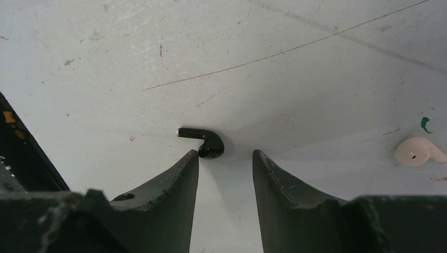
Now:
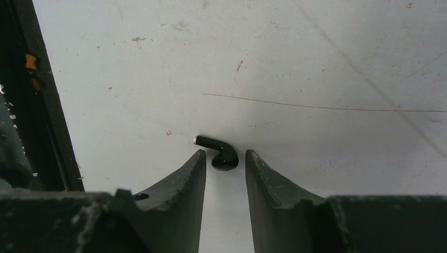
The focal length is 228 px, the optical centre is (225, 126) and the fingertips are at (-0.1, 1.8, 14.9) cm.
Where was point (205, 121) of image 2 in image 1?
[157, 115]
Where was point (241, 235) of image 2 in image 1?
[243, 220]
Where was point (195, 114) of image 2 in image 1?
[145, 112]
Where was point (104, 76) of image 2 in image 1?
[58, 106]
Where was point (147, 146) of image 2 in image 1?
[121, 157]
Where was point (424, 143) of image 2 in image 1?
[385, 57]
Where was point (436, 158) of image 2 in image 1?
[410, 69]
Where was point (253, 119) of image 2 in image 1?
[197, 97]
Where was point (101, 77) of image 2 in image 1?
[57, 107]
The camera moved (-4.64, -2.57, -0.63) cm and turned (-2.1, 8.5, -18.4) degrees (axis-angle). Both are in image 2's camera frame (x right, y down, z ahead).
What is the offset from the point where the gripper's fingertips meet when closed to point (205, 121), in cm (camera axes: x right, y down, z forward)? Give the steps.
Match in image 1: (157, 115)
Lens distortion: small
Corrected for the turn = (157, 115) rotated by (2.1, -8.5, 18.4) degrees = (127, 78)
Shift in x = 127 - 205 = -78 px
Pixels from centre = 127 - 225 = -98 px
Depth = (focal length × move right - pixels from centre × move ahead) / shift = (228 × (-4.64) - (-98) × (-0.63)) / (-78) = (-1057.92 - 61.74) / (-78) = -1119.66 / (-78) = 14.4 cm
Right of the camera = (x - centre x) × depth / focal length = (205 - 225) × 14.4 / 228 = -1.3 cm
Down from the camera = (y - centre y) × depth / focal length = (121 - 126) × 14.4 / 228 = -0.3 cm
Offset = (right, down, depth) - fingertips = (-1.3, -0.3, 14.4) - (-0.1, 1.8, 14.9) = (-1.2, -2.1, -0.5) cm
Between the fingers? maybe
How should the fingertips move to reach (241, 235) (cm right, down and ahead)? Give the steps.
Match in image 1: (243, 220)
Lens distortion: small
Corrected for the turn = (243, 220) rotated by (2.1, -8.5, 18.4) degrees = (181, 207)
Shift in x = 181 - 241 = -60 px
Pixels from centre = 181 - 225 = -44 px
Depth = (focal length × move right - pixels from centre × move ahead) / shift = (228 × (-4.64) - (-44) × (-0.63)) / (-60) = (-1057.92 - 27.72) / (-60) = -1085.64 / (-60) = 18.1 cm
Right of the camera = (x - centre x) × depth / focal length = (241 - 225) × 18.1 / 228 = 1.3 cm
Down from the camera = (y - centre y) × depth / focal length = (235 - 126) × 18.1 / 228 = 8.7 cm
Offset = (right, down, depth) - fingertips = (1.3, 8.7, 18.1) - (-0.1, 1.8, 14.9) = (1.4, 6.9, 3.2) cm
Between the fingers? no
